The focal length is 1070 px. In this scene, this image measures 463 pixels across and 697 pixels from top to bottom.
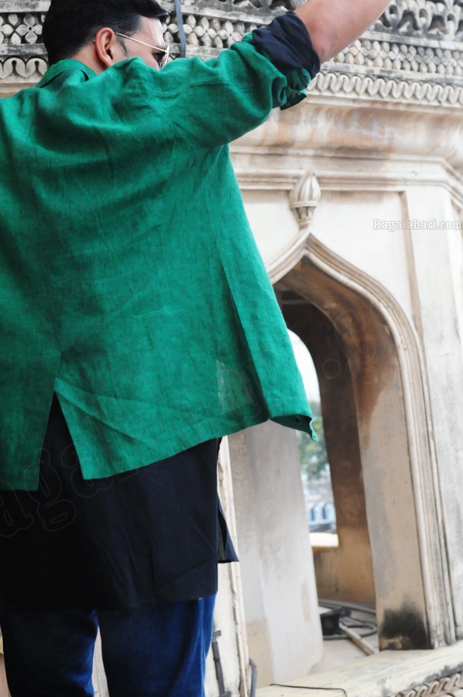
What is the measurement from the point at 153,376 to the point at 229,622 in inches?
118

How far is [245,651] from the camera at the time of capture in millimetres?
4247

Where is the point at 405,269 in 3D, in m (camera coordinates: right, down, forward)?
(0.81, -0.37, 5.00)

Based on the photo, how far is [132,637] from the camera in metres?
1.45

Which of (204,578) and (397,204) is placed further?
(397,204)

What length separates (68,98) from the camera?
1392mm

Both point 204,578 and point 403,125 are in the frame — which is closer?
point 204,578

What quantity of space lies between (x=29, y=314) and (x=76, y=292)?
71mm

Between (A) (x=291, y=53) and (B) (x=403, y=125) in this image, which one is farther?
(B) (x=403, y=125)

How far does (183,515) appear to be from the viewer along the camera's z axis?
143cm

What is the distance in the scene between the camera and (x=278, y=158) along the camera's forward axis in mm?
4517

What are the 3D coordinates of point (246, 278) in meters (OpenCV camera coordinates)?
(0.02, -0.09, 1.43)

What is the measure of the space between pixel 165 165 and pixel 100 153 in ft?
0.28

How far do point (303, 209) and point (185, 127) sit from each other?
3.26m

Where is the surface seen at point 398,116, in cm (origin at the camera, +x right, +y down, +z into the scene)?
(73, -102, 470)

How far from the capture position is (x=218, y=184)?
4.74 ft

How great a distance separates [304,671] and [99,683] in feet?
8.97

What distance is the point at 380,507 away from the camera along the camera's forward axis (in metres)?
5.07

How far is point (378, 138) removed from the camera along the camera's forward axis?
4.72 metres

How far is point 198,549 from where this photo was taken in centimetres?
143

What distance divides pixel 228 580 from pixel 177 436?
2.93 m
